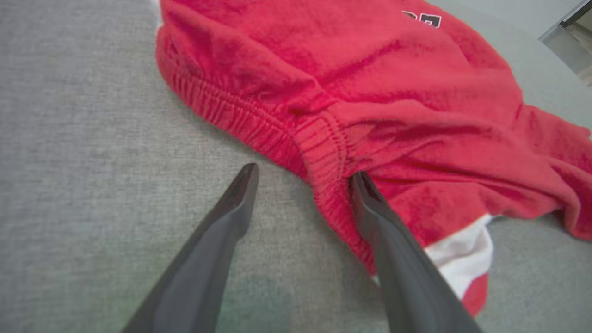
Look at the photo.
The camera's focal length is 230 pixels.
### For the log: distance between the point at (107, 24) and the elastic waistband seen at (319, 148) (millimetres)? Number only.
131

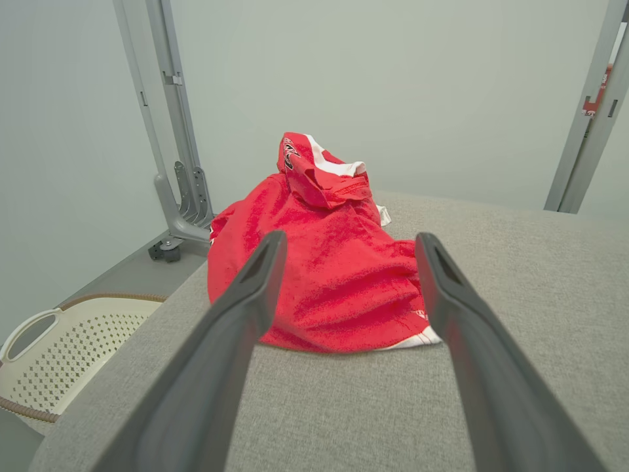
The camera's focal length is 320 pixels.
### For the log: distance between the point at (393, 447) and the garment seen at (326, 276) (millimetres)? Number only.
124

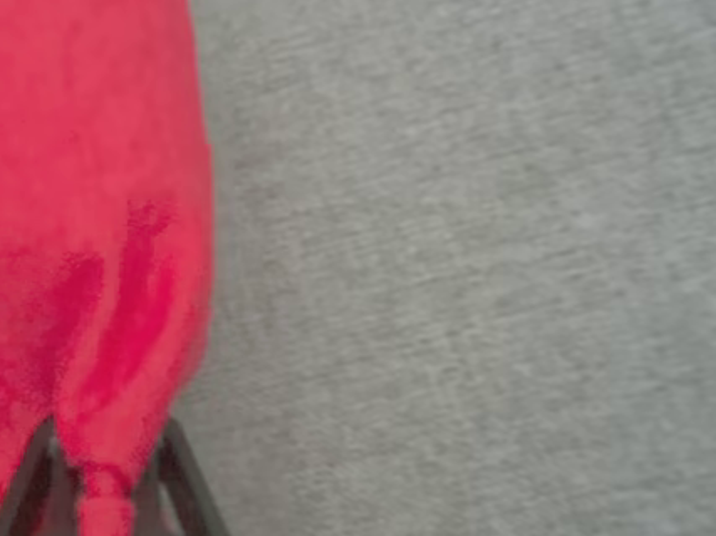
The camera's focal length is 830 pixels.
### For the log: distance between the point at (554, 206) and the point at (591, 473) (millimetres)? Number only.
40

